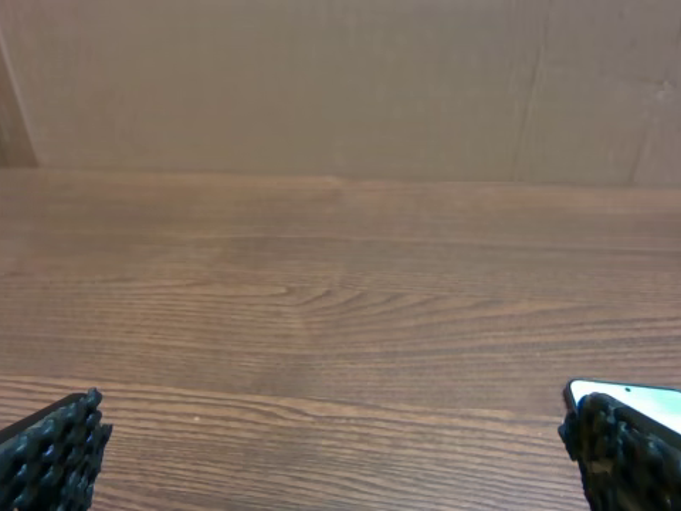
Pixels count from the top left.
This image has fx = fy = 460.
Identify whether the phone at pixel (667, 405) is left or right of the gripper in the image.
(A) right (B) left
(A)

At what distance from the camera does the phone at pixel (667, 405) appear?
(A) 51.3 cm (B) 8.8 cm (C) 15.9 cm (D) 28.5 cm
(D)

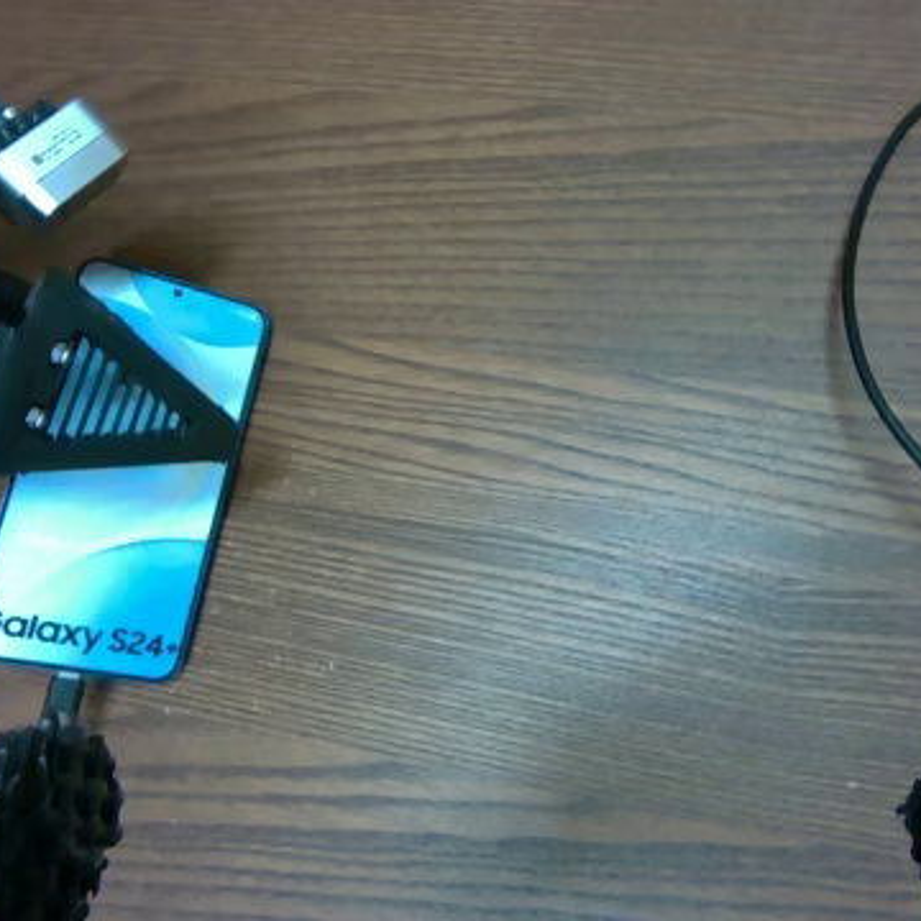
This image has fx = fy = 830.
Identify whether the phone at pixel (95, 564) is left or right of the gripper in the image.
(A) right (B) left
(B)

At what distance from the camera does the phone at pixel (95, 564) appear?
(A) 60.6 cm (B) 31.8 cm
(B)

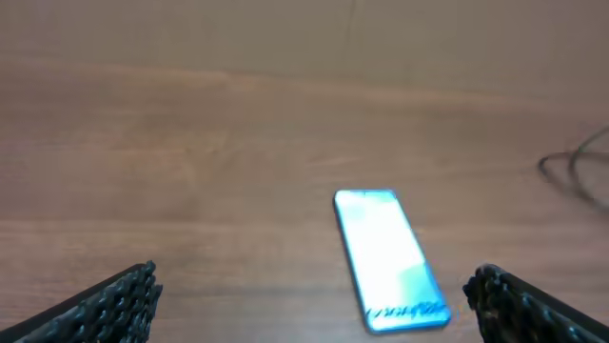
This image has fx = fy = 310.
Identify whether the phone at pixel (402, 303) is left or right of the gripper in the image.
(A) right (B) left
(A)

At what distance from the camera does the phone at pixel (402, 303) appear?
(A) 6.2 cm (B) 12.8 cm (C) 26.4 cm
(C)

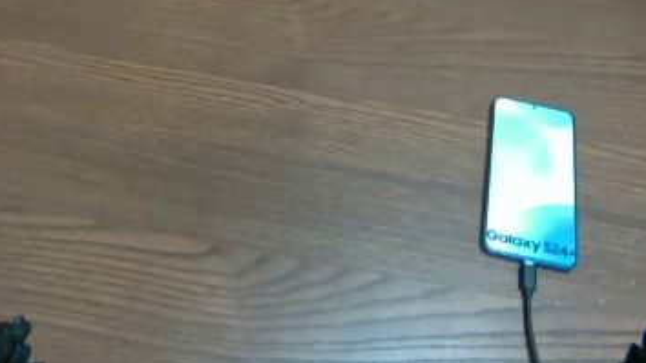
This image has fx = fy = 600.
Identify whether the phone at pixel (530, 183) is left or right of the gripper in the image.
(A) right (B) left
(A)

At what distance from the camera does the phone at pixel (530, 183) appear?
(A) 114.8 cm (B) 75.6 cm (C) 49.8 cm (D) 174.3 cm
(C)

